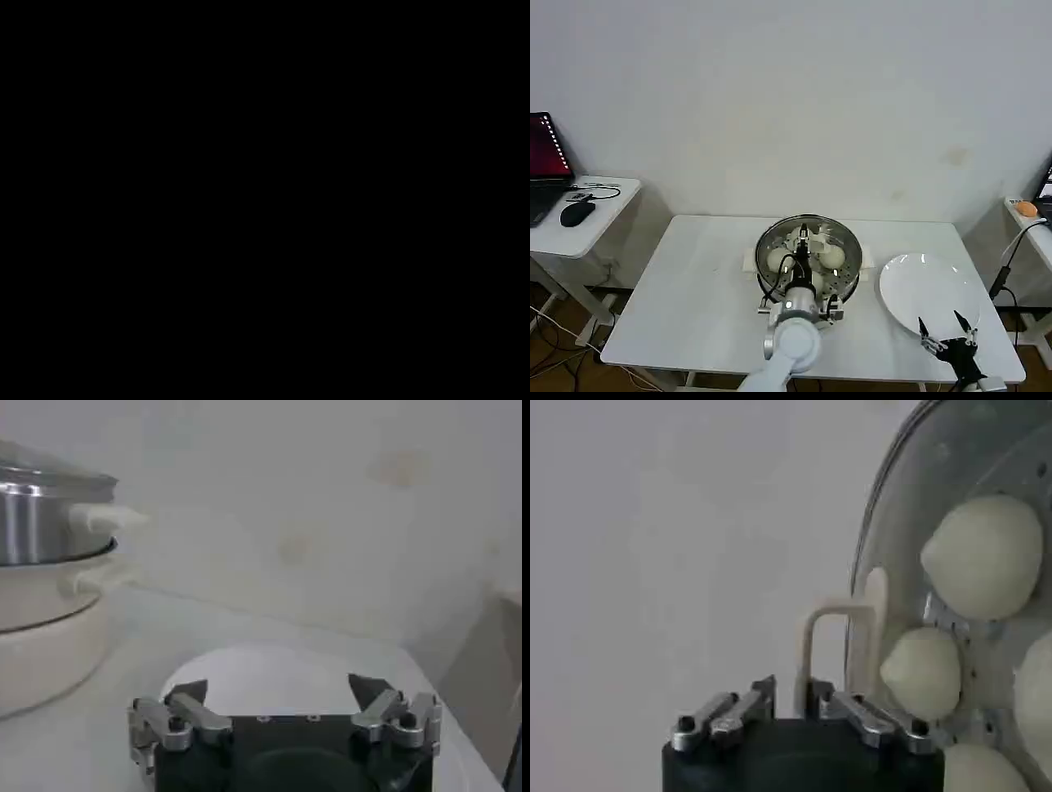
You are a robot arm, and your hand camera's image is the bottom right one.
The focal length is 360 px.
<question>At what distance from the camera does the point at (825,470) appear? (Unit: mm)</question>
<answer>526 mm</answer>
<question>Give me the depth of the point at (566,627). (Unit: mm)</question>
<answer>524 mm</answer>
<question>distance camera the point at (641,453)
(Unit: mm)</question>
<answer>508 mm</answer>
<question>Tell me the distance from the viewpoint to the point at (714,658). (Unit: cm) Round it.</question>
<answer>54 cm</answer>
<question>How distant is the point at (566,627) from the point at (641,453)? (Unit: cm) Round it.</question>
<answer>28 cm</answer>
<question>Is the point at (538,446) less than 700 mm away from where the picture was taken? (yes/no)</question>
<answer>yes</answer>
